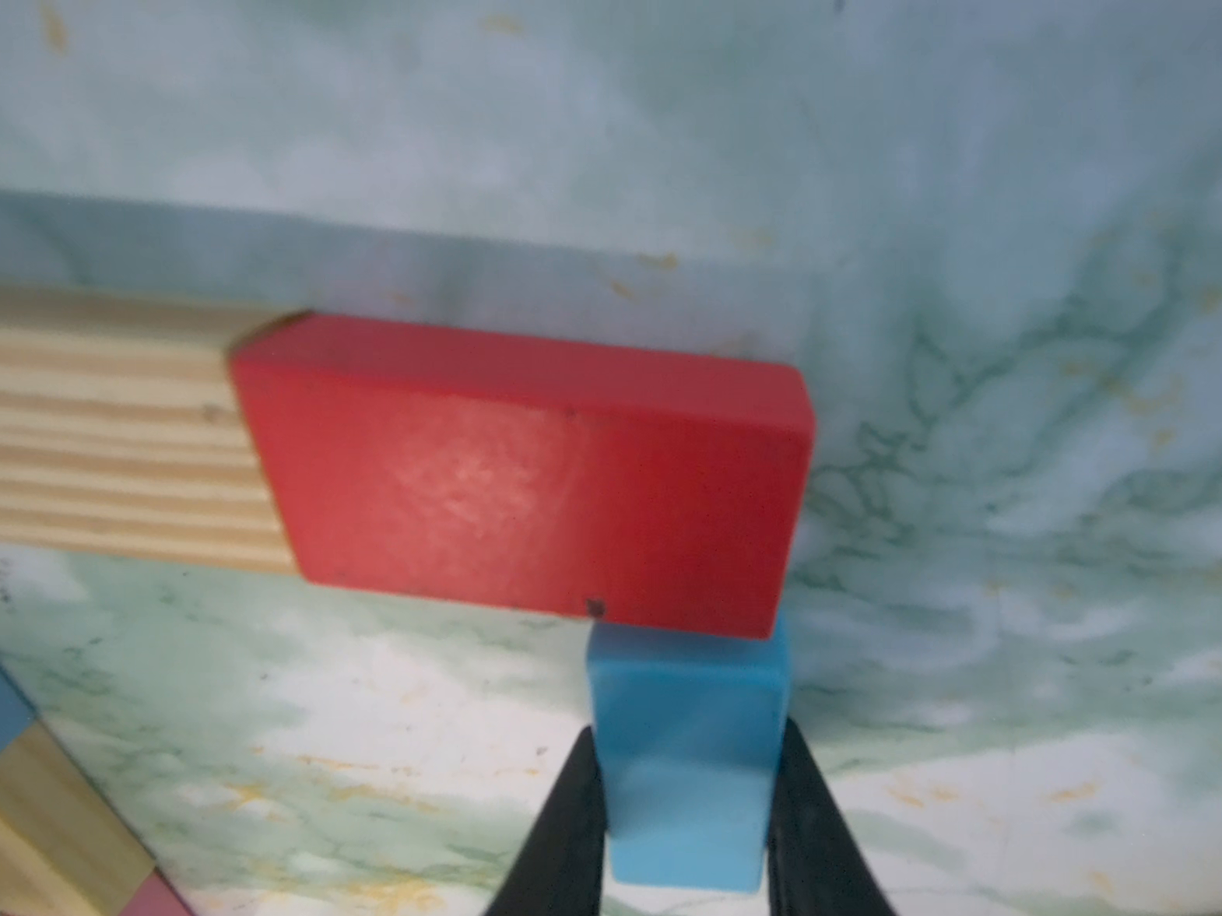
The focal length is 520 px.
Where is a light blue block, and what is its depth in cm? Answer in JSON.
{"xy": [689, 695], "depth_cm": 7.4}
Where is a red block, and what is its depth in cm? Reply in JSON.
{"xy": [538, 475], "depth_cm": 5.9}
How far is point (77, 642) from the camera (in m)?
0.100
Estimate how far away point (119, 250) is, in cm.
6.4
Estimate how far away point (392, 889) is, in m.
0.139
